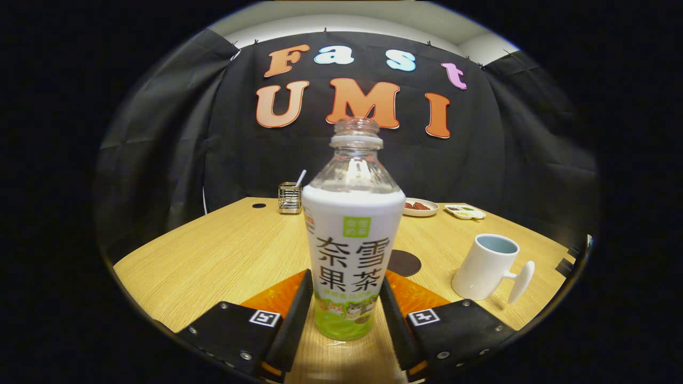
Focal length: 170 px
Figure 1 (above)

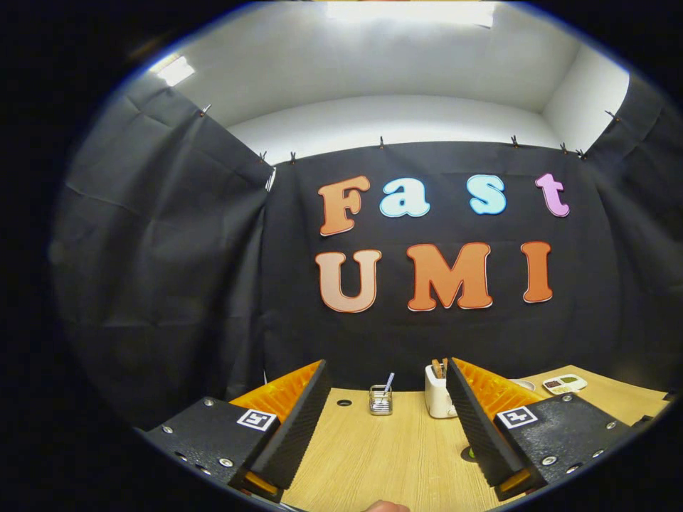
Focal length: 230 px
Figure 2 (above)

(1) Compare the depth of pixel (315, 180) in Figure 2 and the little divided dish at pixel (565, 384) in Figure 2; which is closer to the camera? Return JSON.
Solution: {"value": "little divided dish at pixel (565, 384) in Figure 2"}
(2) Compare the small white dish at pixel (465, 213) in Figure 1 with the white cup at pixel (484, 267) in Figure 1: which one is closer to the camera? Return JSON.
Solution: {"value": "white cup"}
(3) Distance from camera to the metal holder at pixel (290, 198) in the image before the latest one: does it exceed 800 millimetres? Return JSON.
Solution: {"value": false}
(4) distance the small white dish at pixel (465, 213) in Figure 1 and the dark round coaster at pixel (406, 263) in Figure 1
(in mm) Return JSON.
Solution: {"value_mm": 432}
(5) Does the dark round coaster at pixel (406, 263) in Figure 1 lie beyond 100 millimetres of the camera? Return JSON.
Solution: {"value": true}
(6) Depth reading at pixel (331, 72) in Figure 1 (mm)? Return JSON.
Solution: {"value_mm": 657}
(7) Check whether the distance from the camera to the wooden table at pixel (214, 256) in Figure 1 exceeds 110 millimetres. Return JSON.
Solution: {"value": true}
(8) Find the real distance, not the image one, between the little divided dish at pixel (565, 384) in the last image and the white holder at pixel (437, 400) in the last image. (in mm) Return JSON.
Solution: {"value_mm": 532}
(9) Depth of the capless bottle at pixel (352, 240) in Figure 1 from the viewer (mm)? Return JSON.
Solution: {"value_mm": 88}
